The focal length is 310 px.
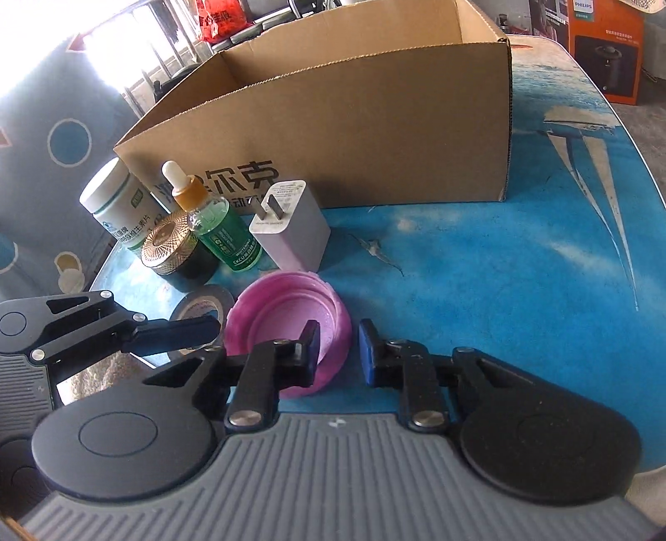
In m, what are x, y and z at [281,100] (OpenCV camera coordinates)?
(-0.032, -0.089, 0.163)

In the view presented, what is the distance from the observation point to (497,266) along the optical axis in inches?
6.62

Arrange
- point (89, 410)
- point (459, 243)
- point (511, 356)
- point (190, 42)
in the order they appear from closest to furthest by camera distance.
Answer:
point (89, 410) → point (511, 356) → point (459, 243) → point (190, 42)

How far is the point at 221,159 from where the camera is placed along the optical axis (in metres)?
0.215

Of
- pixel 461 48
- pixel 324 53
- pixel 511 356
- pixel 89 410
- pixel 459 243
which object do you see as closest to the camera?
pixel 89 410

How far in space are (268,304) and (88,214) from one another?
1335 millimetres

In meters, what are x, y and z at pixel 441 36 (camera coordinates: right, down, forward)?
(0.117, -0.245, 0.274)

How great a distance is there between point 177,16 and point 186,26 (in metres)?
0.103

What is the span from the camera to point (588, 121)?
0.695ft

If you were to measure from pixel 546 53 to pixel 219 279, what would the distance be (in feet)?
1.721

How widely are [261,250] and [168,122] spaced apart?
0.402 ft

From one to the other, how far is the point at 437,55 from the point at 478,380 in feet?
0.453

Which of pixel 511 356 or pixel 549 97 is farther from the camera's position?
pixel 549 97

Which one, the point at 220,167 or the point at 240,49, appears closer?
the point at 220,167

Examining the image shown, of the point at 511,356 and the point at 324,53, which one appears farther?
the point at 324,53

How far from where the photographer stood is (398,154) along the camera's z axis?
181mm

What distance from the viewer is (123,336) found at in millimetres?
129

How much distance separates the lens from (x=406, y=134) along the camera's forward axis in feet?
0.548

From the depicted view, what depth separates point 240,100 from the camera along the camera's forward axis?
16.6 cm

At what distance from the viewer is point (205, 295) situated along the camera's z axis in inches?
8.40

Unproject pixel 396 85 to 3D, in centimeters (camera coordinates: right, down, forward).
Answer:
(3.0, -8.7, 14.2)

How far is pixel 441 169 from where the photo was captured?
0.183 metres

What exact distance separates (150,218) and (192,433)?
243 mm
